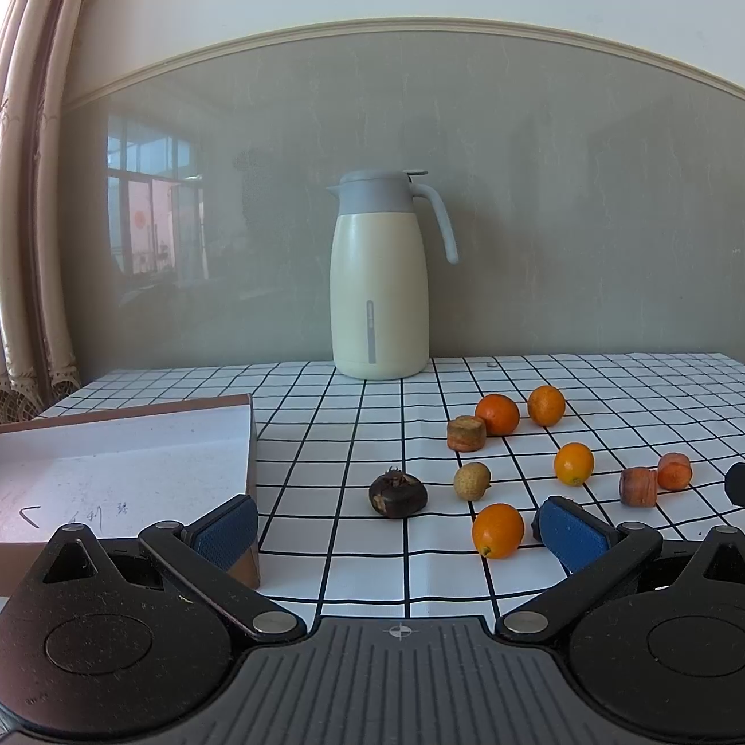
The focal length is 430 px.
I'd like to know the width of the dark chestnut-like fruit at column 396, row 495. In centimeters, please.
Something like 3.6 centimeters.
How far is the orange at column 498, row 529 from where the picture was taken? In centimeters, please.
Roughly 23.4 centimeters.
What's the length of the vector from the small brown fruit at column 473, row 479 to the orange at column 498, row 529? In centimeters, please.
That's roughly 6.2 centimeters.
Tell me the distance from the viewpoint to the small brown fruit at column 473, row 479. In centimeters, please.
Estimated at 29.3 centimeters.
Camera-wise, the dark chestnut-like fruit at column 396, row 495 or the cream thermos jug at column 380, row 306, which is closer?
The dark chestnut-like fruit sits closer.
